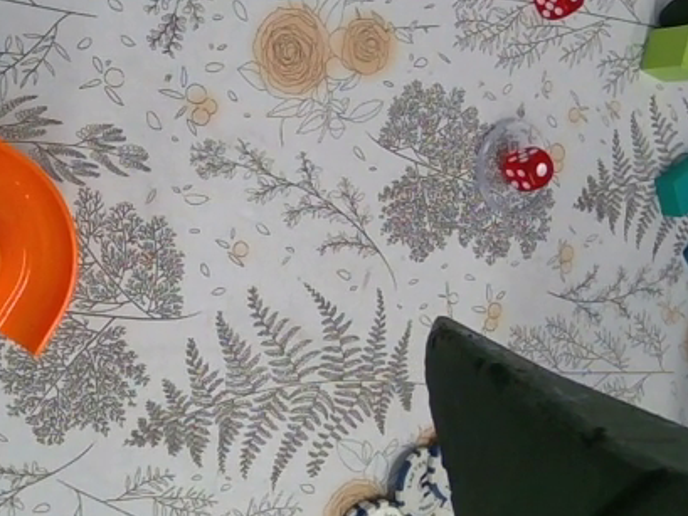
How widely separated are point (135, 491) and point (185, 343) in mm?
70

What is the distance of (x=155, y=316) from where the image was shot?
1.010 ft

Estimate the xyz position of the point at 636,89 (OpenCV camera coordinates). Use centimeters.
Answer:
(17.0, -10.0, 46.2)

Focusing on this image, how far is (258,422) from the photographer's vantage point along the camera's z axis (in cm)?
34.6

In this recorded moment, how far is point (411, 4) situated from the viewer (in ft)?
1.182

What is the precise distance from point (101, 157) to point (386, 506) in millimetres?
234

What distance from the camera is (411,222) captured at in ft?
1.248

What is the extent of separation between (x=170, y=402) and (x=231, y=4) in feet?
0.583

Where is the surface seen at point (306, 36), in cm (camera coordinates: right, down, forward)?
(-1.8, -10.2, 33.0)

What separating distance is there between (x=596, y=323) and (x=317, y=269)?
0.205 meters

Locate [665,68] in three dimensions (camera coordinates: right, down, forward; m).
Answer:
(0.181, -0.110, 0.449)

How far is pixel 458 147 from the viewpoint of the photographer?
0.390 metres

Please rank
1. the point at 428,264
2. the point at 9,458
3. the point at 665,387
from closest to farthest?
1. the point at 9,458
2. the point at 428,264
3. the point at 665,387

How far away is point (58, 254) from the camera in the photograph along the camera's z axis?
10.41 inches

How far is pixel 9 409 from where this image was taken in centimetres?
27.7

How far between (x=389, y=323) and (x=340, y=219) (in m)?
0.063

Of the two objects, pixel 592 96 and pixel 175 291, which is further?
pixel 592 96

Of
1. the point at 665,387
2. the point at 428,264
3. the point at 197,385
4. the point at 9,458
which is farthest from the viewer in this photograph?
the point at 665,387

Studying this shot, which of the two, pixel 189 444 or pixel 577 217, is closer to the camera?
pixel 189 444

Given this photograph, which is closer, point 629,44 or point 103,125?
point 103,125

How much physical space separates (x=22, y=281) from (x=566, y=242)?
31.0cm

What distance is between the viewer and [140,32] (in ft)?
0.937

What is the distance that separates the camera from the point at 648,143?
475mm
